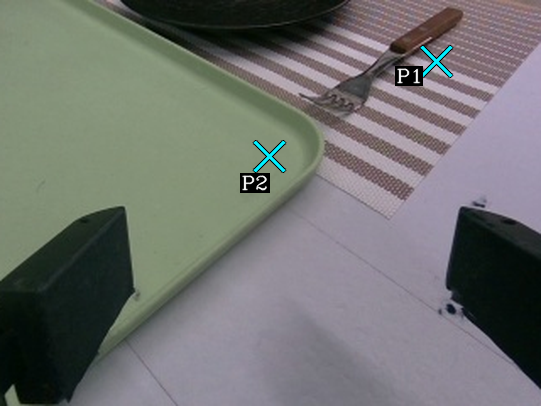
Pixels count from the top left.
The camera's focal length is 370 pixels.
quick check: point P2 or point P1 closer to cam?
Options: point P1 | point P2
point P2
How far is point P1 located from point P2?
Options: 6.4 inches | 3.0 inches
6.4 inches
